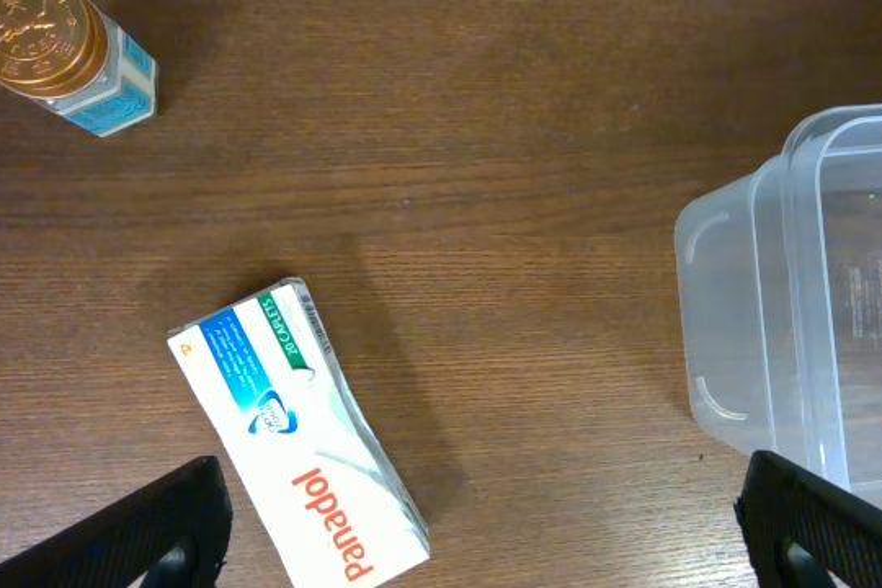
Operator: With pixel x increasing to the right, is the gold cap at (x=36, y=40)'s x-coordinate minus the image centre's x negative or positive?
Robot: negative
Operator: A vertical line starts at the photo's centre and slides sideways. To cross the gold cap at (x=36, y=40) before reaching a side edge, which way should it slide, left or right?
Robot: left
